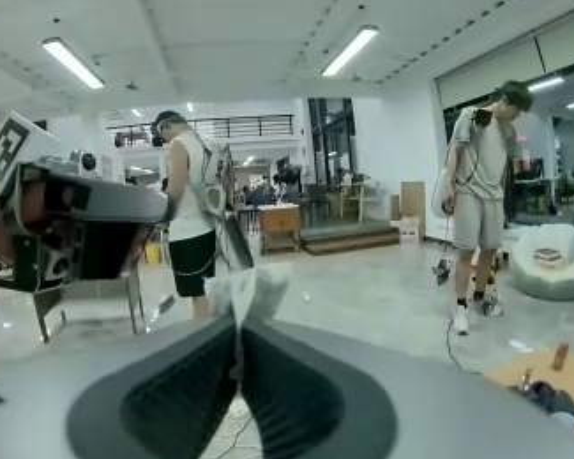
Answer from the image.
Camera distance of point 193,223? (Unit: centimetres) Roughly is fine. 142 centimeters
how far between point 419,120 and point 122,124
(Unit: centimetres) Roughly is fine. 509 centimeters
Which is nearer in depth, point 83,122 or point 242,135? Point 83,122
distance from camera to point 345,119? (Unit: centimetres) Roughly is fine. 476 centimeters
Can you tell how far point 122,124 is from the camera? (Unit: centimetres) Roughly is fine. 394 centimeters
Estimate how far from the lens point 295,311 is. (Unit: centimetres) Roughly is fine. 234 centimeters
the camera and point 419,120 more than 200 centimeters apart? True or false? True
